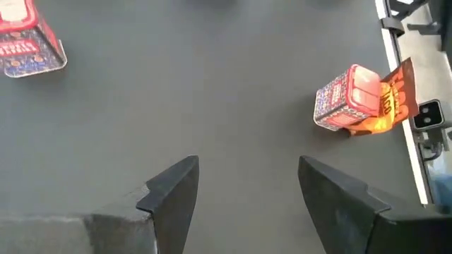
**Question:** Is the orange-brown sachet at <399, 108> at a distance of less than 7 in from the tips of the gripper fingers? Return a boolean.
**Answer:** False

